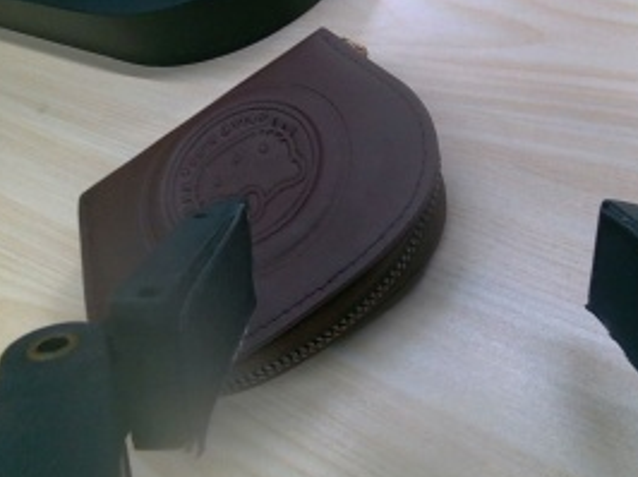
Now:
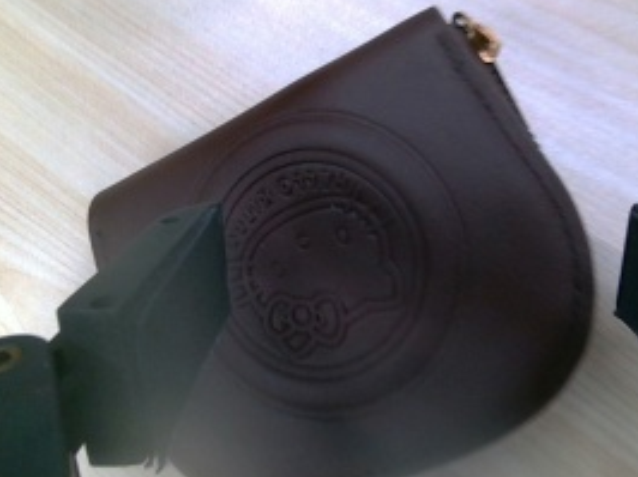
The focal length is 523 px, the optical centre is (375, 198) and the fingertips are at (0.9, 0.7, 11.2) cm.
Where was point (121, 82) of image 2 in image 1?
[119, 153]
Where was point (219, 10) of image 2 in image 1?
[195, 100]
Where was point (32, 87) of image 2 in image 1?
[53, 170]
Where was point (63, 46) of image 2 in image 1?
[83, 142]
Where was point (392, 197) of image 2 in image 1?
[296, 116]
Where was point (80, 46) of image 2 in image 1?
[95, 139]
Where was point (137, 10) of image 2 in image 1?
[140, 112]
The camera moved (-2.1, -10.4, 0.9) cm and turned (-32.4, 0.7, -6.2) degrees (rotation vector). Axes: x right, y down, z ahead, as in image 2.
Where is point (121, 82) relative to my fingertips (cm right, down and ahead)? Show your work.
Same point in image 1: (119, 153)
Lens distortion: small
Without the rotation = (119, 153) rotated by (32.4, -0.7, 6.2) degrees = (66, -243)
Parallax in y = -243 − 82 = -325 px
Pixels from centre = -243 − 198 = -441 px
Depth = (focal length × move down − pixels from centre × move ahead) / parallax = (523 × (-10.4) − (-441) × 0.9) / (-325) = (-5439.2 − (-396.9)) / (-325) = -5042.3 / (-325) = 15.5 cm
Right of the camera = (x − centre x) × depth / focal length = (121 − 375) × 15.5 / 523 = -7.5 cm
Down from the camera = (y − centre y) × depth / focal length = (82 − 198) × 15.5 / 523 = -3.4 cm
Offset = (right, down, depth) − fingertips = (-7.5, -3.4, 15.5) − (0.9, 0.7, 11.2) = (-8.4, -4.1, 4.3) cm
Between the fingers? no
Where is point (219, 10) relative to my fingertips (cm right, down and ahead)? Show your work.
Same point in image 1: (195, 100)
Lens distortion: small
Without the rotation = (195, 100) rotated by (32.4, -0.7, 6.2) degrees = (157, -323)
Parallax in y = -323 − 10 = -333 px
Pixels from centre = -323 − 198 = -521 px
Depth = (focal length × move down − pixels from centre × move ahead) / parallax = (523 × (-10.4) − (-521) × 0.9) / (-333) = (-5439.2 − (-468.9)) / (-333) = -4970.3 / (-333) = 14.9 cm
Right of the camera = (x − centre x) × depth / focal length = (219 − 375) × 14.9 / 523 = -4.4 cm
Down from the camera = (y − centre y) × depth / focal length = (10 − 198) × 14.9 / 523 = -5.4 cm
Offset = (right, down, depth) − fingertips = (-4.4, -5.4, 14.9) − (0.9, 0.7, 11.2) = (-5.3, -6.1, 3.7) cm
Between the fingers? no
